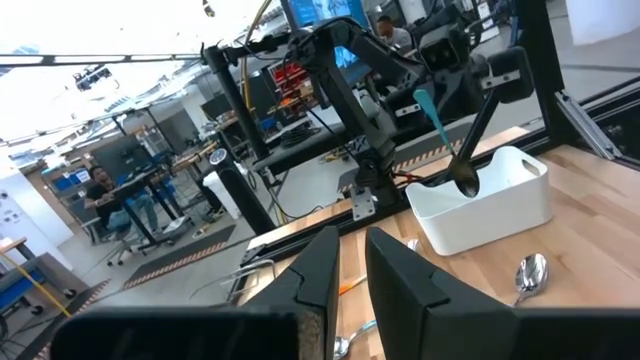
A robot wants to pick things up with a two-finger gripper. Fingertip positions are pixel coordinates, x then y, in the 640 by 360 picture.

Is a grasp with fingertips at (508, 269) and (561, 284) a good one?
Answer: Yes

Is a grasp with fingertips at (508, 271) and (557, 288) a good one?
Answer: Yes

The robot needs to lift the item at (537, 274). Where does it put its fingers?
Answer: [[511, 271], [556, 284]]

